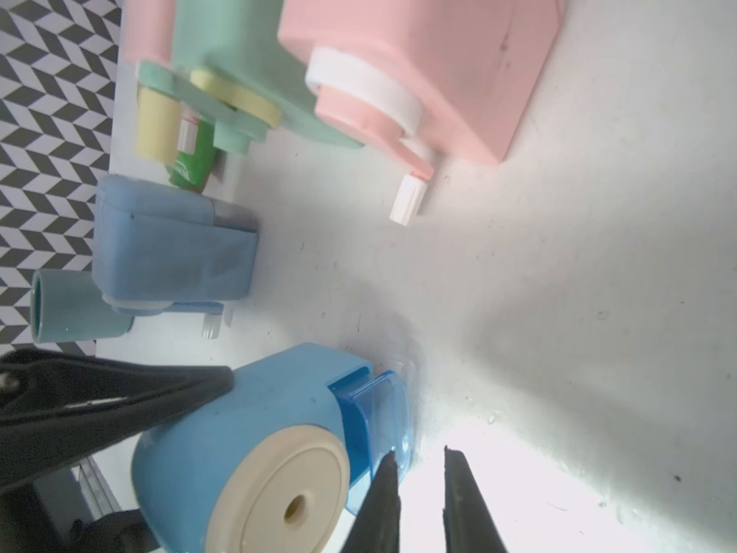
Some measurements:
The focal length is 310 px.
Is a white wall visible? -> no
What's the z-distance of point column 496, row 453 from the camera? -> The depth of point column 496, row 453 is 12.1 centimeters.
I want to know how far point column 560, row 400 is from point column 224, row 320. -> The actual distance between point column 560, row 400 and point column 224, row 320 is close to 23.9 centimeters.
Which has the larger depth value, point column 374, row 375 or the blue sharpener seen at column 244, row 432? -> Of point column 374, row 375 and the blue sharpener seen at column 244, row 432, the one sitting further away is point column 374, row 375.
